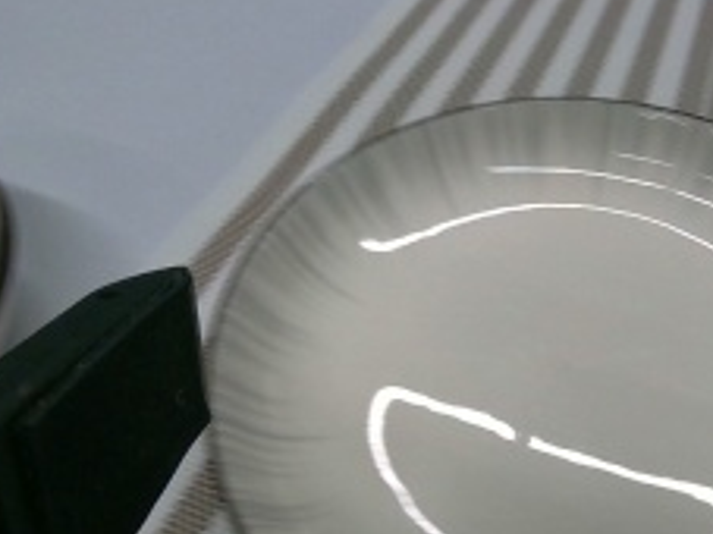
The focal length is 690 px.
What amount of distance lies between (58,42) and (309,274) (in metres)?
0.223

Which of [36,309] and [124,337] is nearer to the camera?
[124,337]

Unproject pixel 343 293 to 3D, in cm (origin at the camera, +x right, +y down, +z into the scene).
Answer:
(-0.3, 0.8, 20.6)

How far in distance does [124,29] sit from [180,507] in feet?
0.844

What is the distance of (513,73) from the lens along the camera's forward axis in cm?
28.6

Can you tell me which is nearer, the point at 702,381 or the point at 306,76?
the point at 702,381

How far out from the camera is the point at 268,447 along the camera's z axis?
0.171m

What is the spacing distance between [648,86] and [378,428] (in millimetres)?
187

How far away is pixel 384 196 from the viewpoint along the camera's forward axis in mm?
219

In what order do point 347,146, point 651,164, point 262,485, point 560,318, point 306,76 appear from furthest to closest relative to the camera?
1. point 306,76
2. point 347,146
3. point 651,164
4. point 560,318
5. point 262,485

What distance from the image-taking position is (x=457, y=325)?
0.201 meters

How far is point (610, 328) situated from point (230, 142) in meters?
0.164

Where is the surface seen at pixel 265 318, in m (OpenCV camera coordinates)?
(-0.024, 0.014, 0.191)

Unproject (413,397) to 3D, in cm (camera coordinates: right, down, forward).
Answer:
(1.6, 3.5, 18.6)

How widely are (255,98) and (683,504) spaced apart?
22.5cm

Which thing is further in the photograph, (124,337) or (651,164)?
(651,164)

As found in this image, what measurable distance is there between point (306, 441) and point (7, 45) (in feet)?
0.902

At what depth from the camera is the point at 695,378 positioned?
0.578 ft

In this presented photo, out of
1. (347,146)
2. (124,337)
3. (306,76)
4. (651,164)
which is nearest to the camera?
(124,337)

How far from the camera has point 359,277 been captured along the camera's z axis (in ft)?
0.689

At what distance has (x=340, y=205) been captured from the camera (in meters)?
0.213

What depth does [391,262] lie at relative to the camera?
0.215 meters

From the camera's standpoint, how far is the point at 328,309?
20.2 cm
